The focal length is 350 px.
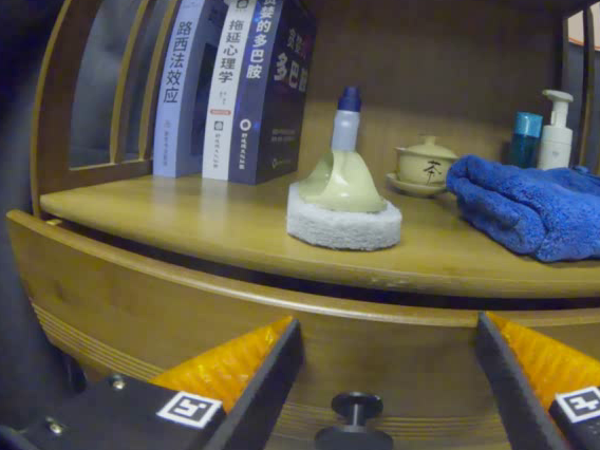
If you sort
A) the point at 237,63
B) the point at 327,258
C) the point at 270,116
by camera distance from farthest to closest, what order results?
the point at 270,116
the point at 237,63
the point at 327,258

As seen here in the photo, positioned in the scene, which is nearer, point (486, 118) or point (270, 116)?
point (270, 116)

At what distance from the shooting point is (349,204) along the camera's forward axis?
0.687 feet

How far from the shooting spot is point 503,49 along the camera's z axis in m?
0.40

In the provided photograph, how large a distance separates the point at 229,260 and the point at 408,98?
0.41 m

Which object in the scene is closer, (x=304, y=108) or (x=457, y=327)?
(x=457, y=327)

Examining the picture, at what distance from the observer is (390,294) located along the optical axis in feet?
0.58

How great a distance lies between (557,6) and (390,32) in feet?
0.94

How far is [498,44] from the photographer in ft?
1.31

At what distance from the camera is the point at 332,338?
0.15 meters

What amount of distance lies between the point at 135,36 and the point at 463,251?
37.1 cm

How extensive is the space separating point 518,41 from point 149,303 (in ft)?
1.96

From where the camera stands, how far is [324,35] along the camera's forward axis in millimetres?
458

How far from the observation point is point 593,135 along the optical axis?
1.021ft

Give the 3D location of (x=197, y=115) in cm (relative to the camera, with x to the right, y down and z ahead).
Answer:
(-12.7, -13.9, 37.5)

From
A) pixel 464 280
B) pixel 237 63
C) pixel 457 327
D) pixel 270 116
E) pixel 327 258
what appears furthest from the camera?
pixel 270 116

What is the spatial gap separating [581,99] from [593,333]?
1.380 ft

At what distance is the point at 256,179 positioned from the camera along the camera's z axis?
0.38 metres

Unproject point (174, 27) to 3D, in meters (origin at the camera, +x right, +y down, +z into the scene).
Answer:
(-0.163, -0.246, 0.320)

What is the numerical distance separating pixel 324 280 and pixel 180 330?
84 mm

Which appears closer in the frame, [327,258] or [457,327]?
[457,327]

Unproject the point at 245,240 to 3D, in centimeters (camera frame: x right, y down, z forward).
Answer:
(-3.3, 1.1, 20.9)

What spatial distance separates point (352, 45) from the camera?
455 millimetres
